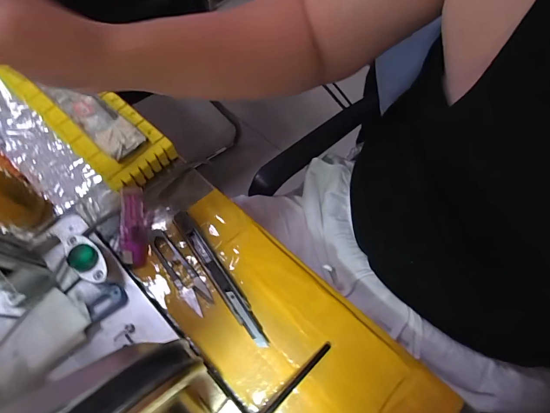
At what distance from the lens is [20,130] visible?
0.419 m

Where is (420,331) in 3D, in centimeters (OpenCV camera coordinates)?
(16.0, 13.7, 35.8)

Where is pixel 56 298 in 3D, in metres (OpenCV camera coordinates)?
(-0.197, 0.082, 0.294)

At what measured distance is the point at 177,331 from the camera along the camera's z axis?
299mm

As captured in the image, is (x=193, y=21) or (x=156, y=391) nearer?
(x=156, y=391)

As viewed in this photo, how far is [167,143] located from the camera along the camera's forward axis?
368 mm

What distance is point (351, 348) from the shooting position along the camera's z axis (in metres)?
0.299

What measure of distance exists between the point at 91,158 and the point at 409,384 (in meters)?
0.393

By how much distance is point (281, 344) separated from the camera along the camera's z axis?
0.298 m

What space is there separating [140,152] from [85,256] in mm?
127

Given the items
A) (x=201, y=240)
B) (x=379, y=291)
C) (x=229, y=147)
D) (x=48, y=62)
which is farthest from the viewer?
(x=229, y=147)

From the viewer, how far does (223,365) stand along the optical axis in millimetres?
292

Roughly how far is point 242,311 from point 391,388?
0.146m

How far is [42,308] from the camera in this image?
28.7 centimetres

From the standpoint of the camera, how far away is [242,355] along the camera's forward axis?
29.5 cm

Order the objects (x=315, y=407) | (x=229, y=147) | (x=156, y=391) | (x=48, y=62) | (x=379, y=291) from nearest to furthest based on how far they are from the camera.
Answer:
(x=156, y=391)
(x=48, y=62)
(x=315, y=407)
(x=379, y=291)
(x=229, y=147)

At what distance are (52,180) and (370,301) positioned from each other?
39.9 cm

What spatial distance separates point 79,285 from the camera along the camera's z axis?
0.305 metres

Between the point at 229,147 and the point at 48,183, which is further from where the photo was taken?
the point at 229,147

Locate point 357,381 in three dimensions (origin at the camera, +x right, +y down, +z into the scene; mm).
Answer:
(72, 153, 284)

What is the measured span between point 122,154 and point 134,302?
15.8 cm

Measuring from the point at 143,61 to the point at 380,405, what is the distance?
0.339 meters

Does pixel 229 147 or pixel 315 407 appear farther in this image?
pixel 229 147
